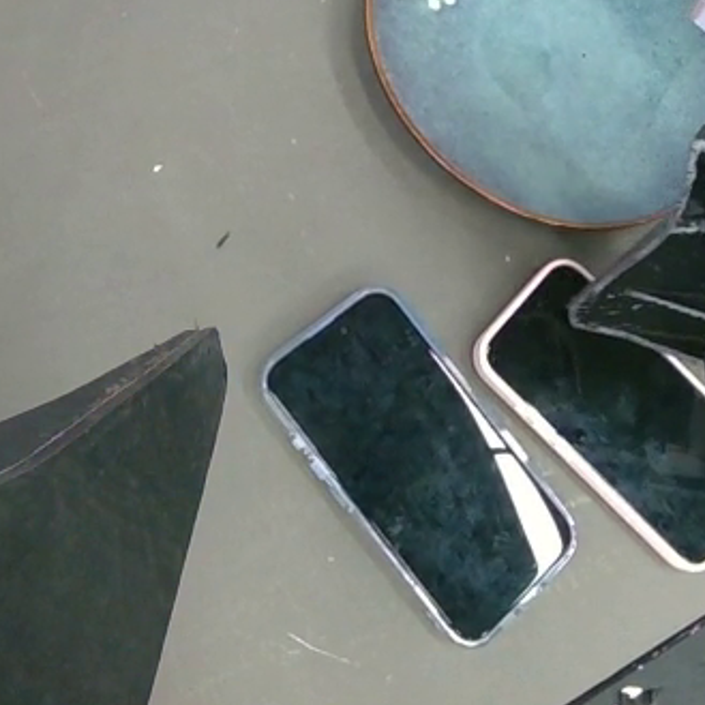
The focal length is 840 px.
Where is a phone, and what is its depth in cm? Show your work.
Position in the image: (386, 421)
Edge pixels: (310, 328), (531, 599)
Apparent span = √((531 - 310)² + (599 - 328)²) = 350 px
Actual span ≈ 15.0 cm
Depth = focal length × actual span / apparent span = 840 × 15.0 / 350 = 36.0 cm
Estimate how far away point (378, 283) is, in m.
0.387
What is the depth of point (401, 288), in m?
0.390
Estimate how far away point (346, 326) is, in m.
0.366
